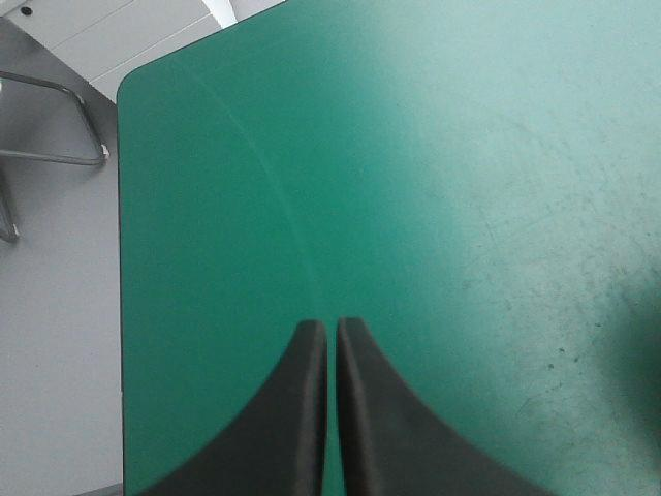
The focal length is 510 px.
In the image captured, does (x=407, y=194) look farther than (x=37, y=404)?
No

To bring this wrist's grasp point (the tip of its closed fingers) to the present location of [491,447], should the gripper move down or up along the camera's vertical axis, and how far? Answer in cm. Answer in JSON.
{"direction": "down", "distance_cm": 12.5}

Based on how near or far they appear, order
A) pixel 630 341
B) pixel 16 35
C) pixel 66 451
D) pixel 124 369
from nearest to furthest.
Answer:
pixel 630 341 → pixel 124 369 → pixel 66 451 → pixel 16 35

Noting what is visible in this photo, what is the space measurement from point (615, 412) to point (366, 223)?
22.8cm

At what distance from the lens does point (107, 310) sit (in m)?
1.637

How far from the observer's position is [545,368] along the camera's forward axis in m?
0.363

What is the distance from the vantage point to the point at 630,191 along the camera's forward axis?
38.5cm

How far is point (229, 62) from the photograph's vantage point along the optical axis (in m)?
0.587

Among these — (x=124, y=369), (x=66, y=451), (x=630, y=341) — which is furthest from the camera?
(x=66, y=451)

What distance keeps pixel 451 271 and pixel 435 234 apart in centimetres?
3.5

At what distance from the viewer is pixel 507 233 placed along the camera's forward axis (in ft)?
1.332

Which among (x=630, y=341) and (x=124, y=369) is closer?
(x=630, y=341)

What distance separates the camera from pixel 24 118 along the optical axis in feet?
7.096

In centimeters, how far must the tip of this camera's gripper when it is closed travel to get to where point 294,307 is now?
33.0

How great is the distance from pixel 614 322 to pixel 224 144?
391 mm

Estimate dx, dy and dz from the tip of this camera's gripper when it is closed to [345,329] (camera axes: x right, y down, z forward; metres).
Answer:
(0.003, -0.008, -0.010)

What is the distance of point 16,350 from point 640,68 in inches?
75.31

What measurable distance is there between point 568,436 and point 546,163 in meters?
0.204

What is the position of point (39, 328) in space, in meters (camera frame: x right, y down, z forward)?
(-0.953, 0.351, 1.717)

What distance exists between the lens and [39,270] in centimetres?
181.4

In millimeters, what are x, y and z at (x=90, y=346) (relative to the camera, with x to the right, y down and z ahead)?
(-737, 388, 1611)

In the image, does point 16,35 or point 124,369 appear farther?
point 16,35

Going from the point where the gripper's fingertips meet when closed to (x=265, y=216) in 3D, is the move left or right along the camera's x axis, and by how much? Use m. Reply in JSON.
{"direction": "left", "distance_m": 0.060}

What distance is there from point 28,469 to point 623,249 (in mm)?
1754

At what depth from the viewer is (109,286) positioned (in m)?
1.668

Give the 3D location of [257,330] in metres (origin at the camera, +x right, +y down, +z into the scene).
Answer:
(-0.061, 0.095, 0.452)

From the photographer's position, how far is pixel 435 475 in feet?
0.200
